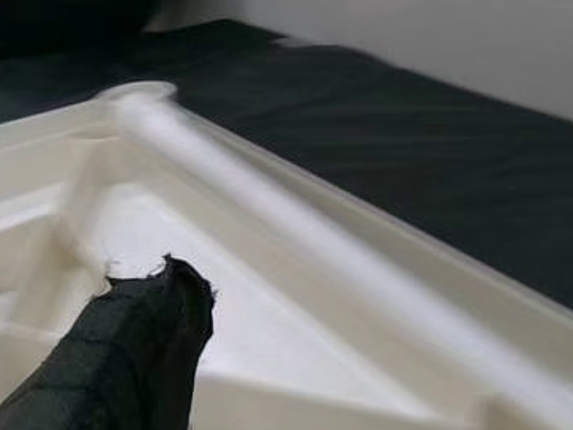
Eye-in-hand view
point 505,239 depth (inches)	14
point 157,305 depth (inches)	3
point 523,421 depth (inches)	8
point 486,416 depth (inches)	8
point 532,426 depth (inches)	8
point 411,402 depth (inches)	10
